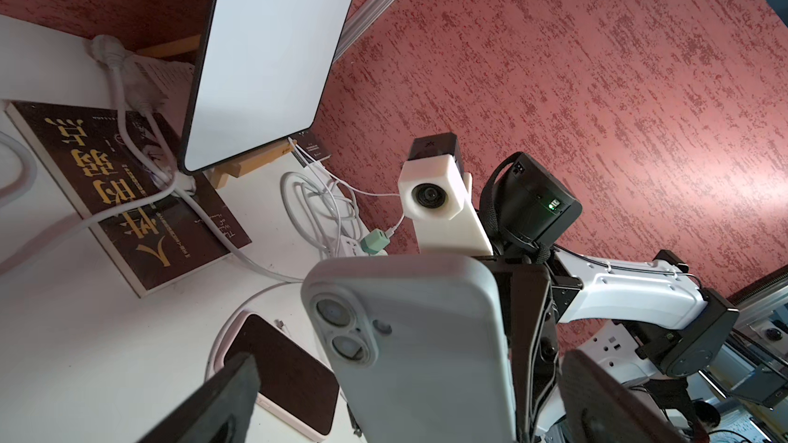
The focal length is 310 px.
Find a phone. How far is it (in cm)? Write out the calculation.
Position in the image: (298, 385)
Endpoints: (225, 334), (333, 417)
Size in pixels = √((333 − 225)² + (417 − 334)²) = 136 px
Physical size ≈ 15.6 cm
Depth = focal length × physical size / size in pixels = 310 × 15.6 / 136 = 35.6 cm
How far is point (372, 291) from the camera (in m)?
0.108
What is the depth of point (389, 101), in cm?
80.5
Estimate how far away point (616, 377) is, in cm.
41.7
